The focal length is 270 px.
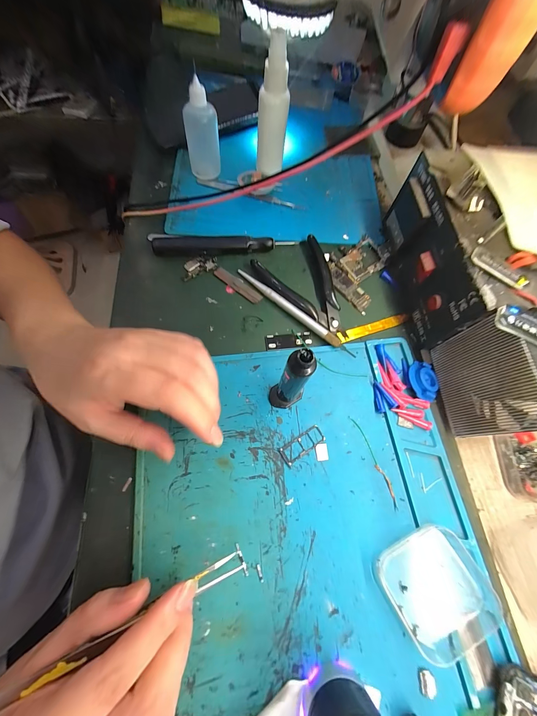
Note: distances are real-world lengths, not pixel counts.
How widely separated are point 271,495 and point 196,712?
0.12m

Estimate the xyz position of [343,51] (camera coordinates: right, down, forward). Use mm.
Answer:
(119, -482, 421)

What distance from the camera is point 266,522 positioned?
0.20 metres

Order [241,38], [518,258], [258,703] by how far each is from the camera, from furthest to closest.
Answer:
[241,38]
[518,258]
[258,703]

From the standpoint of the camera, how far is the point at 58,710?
11.5 cm

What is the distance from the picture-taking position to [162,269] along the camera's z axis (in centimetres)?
28.0

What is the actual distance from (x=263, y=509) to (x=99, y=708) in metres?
0.12

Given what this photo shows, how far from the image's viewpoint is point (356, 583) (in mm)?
192

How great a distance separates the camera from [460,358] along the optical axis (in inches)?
8.66

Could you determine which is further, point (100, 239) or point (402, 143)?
point (100, 239)

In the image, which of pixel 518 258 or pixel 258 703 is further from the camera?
pixel 518 258

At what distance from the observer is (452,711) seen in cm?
16.8

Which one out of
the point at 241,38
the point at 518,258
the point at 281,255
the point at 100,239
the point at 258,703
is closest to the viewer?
the point at 258,703

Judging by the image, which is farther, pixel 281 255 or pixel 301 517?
pixel 281 255

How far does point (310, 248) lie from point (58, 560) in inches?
16.82

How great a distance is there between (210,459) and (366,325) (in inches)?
7.56

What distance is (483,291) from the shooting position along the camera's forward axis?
0.18 meters

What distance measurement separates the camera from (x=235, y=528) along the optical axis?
0.20m

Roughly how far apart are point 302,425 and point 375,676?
0.16m

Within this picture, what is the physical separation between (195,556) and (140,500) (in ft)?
0.18

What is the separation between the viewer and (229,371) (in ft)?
0.79

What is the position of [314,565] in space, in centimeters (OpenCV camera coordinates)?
(3.3, 15.1, 19.5)

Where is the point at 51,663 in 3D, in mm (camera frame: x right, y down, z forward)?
(-111, 156, 137)
